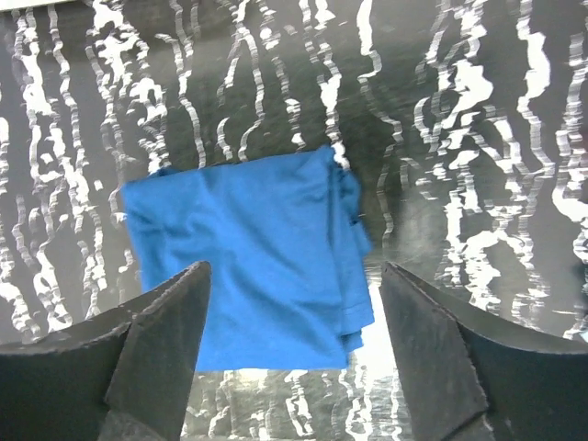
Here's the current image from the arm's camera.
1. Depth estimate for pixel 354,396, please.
~0.368 m.
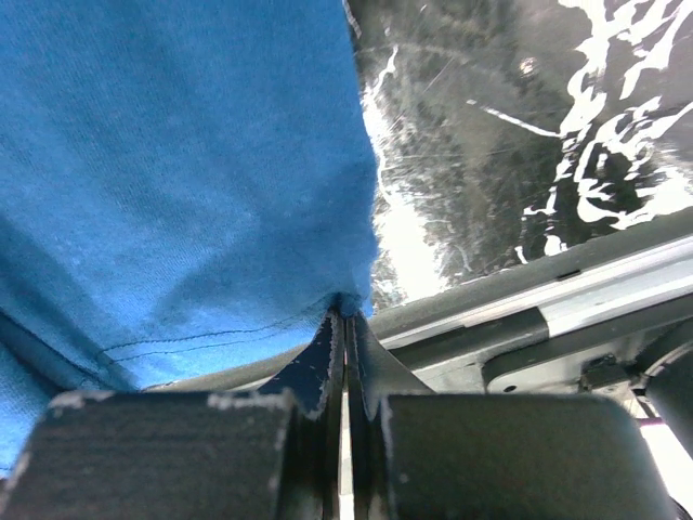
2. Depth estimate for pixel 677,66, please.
~0.109 m.
